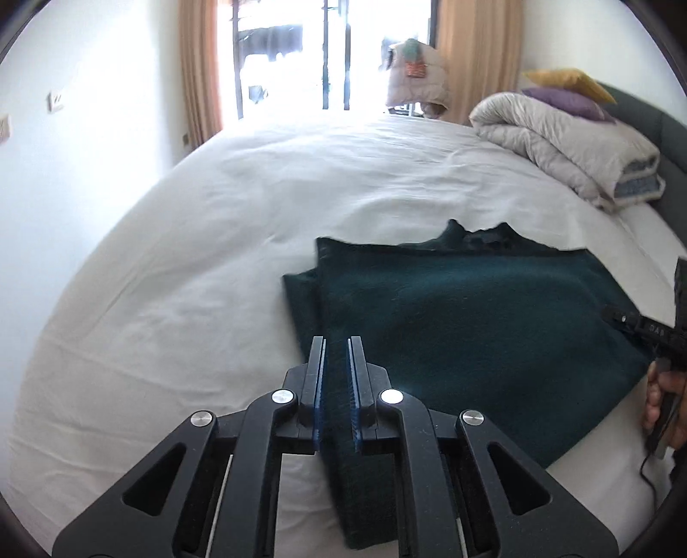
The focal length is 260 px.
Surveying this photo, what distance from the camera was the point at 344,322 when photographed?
231mm

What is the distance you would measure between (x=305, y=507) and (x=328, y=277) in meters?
0.209

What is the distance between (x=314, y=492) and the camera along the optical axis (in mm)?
135

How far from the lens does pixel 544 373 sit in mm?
185

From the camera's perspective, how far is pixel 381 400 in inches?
2.87

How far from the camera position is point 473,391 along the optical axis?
179 mm

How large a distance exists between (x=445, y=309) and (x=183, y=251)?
1.046 ft

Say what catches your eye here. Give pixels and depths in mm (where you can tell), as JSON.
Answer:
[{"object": "dark green garment", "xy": [472, 326], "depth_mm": 227}, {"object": "white bed sheet", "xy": [215, 258], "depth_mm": 306}, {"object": "window", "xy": [296, 56]}]

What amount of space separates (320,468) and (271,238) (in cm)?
28.4

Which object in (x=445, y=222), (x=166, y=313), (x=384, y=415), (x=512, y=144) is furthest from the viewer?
(x=512, y=144)

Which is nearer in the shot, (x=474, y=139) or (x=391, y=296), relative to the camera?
(x=391, y=296)

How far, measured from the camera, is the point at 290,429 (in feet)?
0.218

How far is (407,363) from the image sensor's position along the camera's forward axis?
0.663 feet

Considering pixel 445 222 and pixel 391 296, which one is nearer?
pixel 391 296

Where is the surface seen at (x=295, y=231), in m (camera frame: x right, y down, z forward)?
(-0.060, -0.072, 0.366)

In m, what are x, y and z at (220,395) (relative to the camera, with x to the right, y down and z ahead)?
(-0.096, 0.092, 0.186)

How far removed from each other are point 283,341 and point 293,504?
5.51 inches

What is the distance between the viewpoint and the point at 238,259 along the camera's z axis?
0.311m
